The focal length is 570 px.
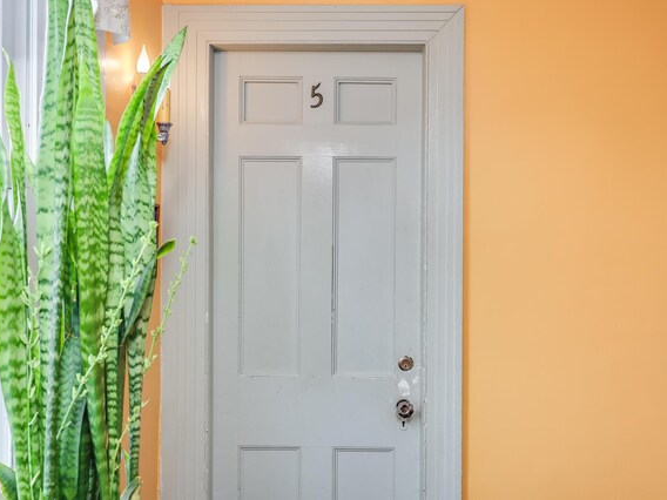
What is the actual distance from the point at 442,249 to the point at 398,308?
0.84ft

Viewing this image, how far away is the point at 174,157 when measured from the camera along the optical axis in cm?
186

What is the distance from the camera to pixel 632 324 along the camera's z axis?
1.88 meters

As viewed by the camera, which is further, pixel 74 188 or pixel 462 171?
pixel 462 171

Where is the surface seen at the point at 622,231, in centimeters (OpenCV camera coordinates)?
(95, -6, 188)

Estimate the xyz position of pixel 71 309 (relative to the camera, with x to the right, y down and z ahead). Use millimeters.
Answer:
(-411, 93, 876)

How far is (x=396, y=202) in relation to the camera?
195 centimetres

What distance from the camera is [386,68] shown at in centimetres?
195

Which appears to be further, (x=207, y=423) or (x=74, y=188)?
(x=207, y=423)

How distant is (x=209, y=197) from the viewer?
6.18 ft

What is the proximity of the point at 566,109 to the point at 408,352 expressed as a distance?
0.97 m

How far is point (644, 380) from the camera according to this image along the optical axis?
1878mm

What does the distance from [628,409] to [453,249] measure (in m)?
0.78

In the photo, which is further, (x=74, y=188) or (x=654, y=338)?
(x=654, y=338)

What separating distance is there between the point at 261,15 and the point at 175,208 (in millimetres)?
698

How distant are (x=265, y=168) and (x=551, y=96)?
981mm

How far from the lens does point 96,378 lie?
85cm

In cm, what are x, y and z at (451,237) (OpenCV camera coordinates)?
(39, -4, 187)

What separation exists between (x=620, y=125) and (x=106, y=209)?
1.68 metres

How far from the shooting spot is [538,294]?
1.88 metres

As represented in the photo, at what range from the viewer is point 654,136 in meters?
1.88
